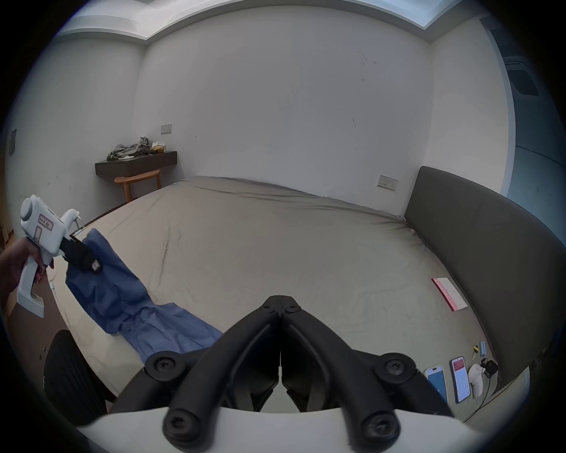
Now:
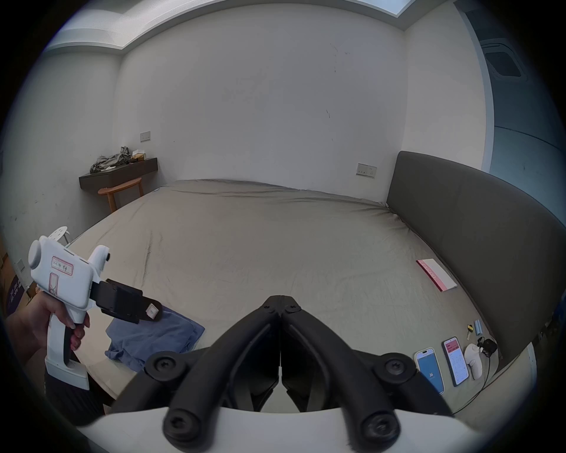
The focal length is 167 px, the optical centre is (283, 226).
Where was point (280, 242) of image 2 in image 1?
[303, 250]
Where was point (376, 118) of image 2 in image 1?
[400, 131]
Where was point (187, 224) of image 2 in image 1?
[207, 223]
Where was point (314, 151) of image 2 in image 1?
[337, 159]
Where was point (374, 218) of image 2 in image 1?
[393, 232]
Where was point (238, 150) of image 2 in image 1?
[261, 151]
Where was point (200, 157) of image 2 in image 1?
[222, 155]
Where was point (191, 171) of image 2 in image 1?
[211, 168]
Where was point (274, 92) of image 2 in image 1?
[301, 96]
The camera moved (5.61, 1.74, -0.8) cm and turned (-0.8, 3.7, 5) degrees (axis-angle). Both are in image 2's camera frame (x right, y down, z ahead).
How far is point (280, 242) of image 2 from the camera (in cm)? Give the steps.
Same point in image 1: (303, 250)
Lens distortion: small
Corrected for the turn = (303, 250) rotated by (0.8, -3.7, -5) degrees = (294, 246)
Disparity in x = 294 - 280 = 14 px
Pixels from centre = 294 - 283 = 11 px
Depth = (focal length × move right - pixels from centre × move ahead) / disparity = (167 × 5.61 - 11 × (-0.8)) / 14 = (936.87 - (-8.8)) / 14 = 945.67 / 14 = 67.5 cm
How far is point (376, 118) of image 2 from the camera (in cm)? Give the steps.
Same point in image 1: (400, 131)
Lens distortion: too large to triangulate
Depth ≈ 102.8 cm
